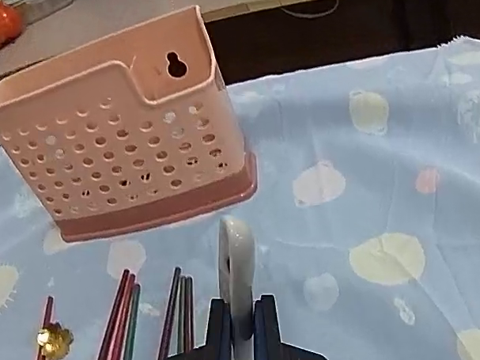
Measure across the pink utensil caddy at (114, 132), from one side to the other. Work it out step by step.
Physical span ≈ 16.0 cm
Opposite edges: (83, 46), (150, 227)
Apparent span = √((150 − 83)² + (227 − 46)²) = 193 px
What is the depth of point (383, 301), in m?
0.28
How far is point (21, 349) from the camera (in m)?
0.34
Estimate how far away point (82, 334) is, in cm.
34.2
